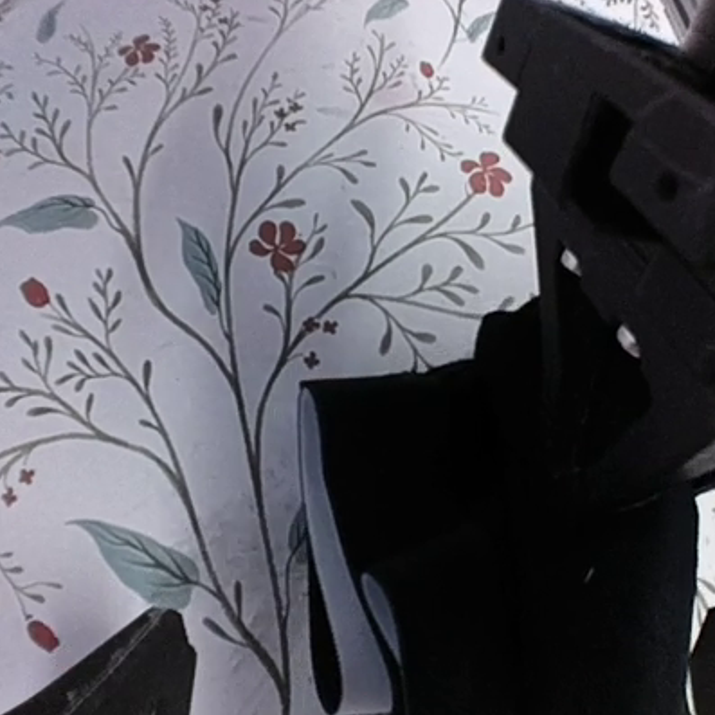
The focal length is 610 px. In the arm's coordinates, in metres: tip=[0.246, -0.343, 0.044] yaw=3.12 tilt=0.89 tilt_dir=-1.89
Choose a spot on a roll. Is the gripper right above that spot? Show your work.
Roll: at (483, 602)
Where the gripper would land: (420, 643)
Gap right in the image ≈ 0.016 m
Gap up in the image ≈ 0.007 m
Image right, in the arm's axes = (cos(yaw), sin(yaw)) = (cos(3.12), sin(3.12)) = (-1.000, 0.022)
Image up, in the arm's axes = (-sin(yaw), cos(yaw)) = (-0.022, -1.000)
Move = gap right · image right + gap up · image up = 0.016 · (-1.000, 0.022) + 0.007 · (-0.022, -1.000) = (-0.016, -0.007) m
Target = tip + move = (0.246, -0.343) + (-0.016, -0.007) = (0.230, -0.350) m
Length of the move = √((-0.016)² + (-0.007)²) = 0.017 m
Lined up (within 0.02 m)? 0.017 < 0.02, so yes
